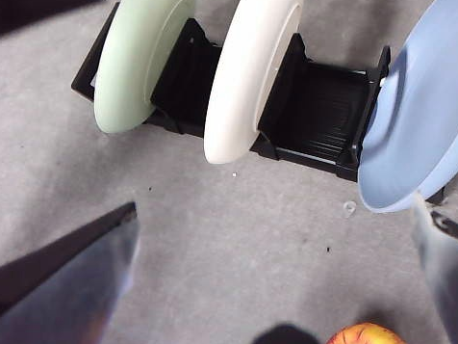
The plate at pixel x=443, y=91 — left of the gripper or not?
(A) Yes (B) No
(B)
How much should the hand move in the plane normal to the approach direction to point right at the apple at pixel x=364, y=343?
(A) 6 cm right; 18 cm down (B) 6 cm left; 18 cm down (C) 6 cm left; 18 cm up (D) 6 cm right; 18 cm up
(A)
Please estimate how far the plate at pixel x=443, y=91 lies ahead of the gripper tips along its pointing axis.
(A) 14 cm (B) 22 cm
(B)
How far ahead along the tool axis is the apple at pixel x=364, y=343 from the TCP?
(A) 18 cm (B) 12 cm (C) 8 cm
(B)
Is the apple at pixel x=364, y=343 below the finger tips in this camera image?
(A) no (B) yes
(B)
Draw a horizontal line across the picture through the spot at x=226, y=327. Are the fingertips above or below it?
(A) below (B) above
(B)
